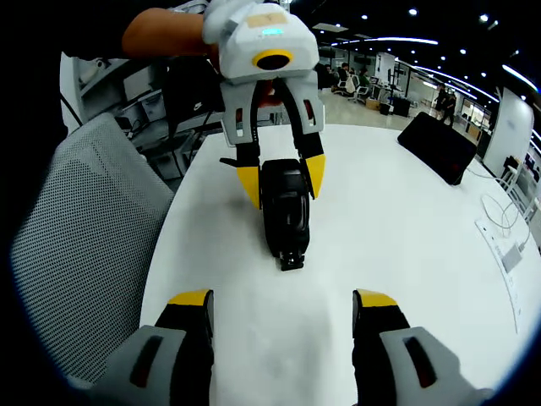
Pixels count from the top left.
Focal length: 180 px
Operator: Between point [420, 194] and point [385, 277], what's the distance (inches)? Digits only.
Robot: 7.8
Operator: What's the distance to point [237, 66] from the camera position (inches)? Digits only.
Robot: 3.8
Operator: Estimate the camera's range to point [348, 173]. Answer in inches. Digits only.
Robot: 11.7
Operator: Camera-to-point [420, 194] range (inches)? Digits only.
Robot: 10.0
